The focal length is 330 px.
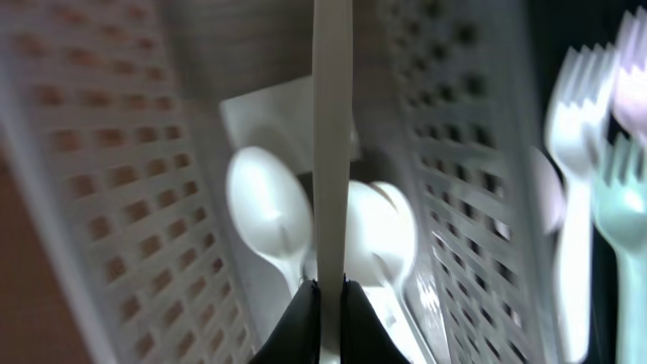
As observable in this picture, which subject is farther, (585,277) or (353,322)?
(585,277)

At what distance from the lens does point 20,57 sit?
0.086 meters

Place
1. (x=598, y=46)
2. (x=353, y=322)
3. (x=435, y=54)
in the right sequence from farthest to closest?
1. (x=598, y=46)
2. (x=435, y=54)
3. (x=353, y=322)

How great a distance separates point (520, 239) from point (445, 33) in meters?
0.063

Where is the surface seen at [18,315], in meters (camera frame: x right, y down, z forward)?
(-0.179, 0.078, 0.189)

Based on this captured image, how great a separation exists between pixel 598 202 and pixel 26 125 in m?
0.223

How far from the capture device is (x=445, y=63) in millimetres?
104

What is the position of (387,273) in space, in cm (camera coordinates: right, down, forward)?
(3.1, 4.6, 16.6)

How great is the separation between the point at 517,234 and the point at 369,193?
0.254 feet

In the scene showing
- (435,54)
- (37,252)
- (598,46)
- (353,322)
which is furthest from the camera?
(37,252)

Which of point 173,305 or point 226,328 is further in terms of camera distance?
point 226,328

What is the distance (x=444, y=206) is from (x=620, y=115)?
0.095 m

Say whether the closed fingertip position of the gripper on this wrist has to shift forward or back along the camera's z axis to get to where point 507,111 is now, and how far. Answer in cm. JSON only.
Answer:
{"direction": "back", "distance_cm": 1.9}

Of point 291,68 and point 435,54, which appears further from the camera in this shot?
point 291,68

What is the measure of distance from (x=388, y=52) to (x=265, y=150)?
0.077 metres

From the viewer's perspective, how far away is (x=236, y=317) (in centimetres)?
16.7

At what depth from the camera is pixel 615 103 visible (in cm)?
14.9

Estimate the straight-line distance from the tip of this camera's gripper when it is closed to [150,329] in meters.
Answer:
0.061

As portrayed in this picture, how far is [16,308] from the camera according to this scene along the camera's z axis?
189mm

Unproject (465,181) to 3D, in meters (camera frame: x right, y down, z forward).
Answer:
(0.047, 0.000, 0.110)

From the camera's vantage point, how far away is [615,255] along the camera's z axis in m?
0.163

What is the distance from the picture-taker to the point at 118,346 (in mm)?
95

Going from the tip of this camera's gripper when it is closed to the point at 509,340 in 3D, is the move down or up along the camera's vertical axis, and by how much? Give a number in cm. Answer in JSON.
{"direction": "down", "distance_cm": 1.8}

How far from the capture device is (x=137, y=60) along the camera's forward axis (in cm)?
13.5

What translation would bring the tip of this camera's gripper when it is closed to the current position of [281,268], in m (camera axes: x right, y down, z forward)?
(-0.023, 0.012, 0.080)

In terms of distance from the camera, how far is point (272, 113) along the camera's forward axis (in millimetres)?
164
